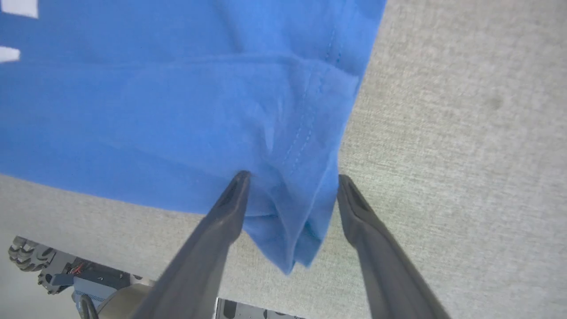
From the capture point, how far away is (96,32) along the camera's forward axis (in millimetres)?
103

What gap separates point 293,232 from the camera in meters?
0.10

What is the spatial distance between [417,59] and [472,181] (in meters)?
0.06

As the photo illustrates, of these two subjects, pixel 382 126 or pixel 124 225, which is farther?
pixel 124 225

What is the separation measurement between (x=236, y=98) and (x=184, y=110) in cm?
2.8

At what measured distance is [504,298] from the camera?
0.377 feet

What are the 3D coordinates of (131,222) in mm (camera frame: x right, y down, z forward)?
(-96, 41, 136)

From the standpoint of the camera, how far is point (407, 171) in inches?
4.10

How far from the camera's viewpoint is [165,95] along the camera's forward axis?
4.08 inches

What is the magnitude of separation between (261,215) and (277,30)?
0.09 metres

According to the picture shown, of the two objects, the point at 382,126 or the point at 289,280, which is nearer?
the point at 382,126

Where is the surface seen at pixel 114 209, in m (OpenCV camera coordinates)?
(-0.106, 0.032, 0.134)

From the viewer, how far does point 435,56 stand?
92 mm

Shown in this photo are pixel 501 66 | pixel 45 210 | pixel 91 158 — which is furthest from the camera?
pixel 45 210

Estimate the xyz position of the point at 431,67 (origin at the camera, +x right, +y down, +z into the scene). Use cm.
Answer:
(6.4, -4.0, 9.3)

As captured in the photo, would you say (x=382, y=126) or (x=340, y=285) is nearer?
(x=382, y=126)

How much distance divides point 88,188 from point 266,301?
0.13m

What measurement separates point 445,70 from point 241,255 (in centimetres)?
14.2

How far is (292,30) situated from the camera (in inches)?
3.63

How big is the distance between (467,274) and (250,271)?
12.3cm

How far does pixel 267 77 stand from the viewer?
9.2 centimetres

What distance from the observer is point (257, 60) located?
0.09 metres

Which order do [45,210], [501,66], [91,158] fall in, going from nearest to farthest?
1. [501,66]
2. [91,158]
3. [45,210]
